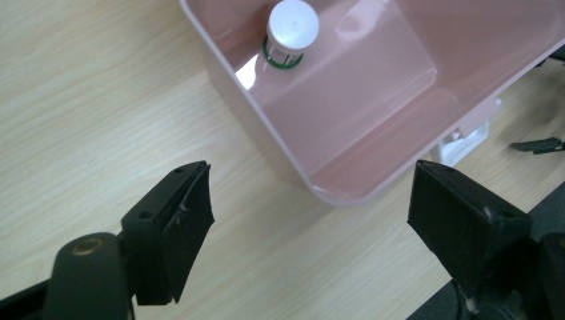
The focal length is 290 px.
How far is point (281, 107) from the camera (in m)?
0.279
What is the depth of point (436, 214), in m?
0.086
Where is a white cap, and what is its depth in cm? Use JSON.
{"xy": [293, 30], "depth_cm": 22.5}
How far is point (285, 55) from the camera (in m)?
0.248
